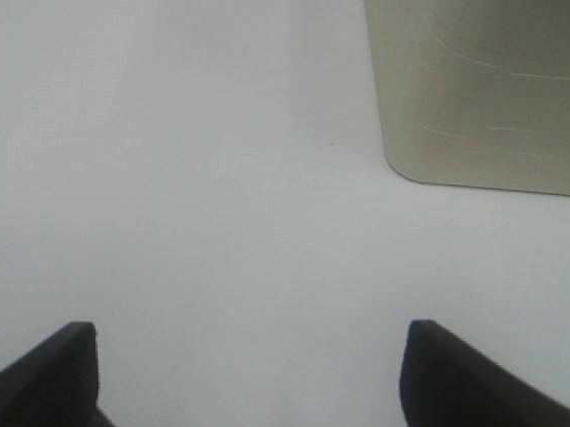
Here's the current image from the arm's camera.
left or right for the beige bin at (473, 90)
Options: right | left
right
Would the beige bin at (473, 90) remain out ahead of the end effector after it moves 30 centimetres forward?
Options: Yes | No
No
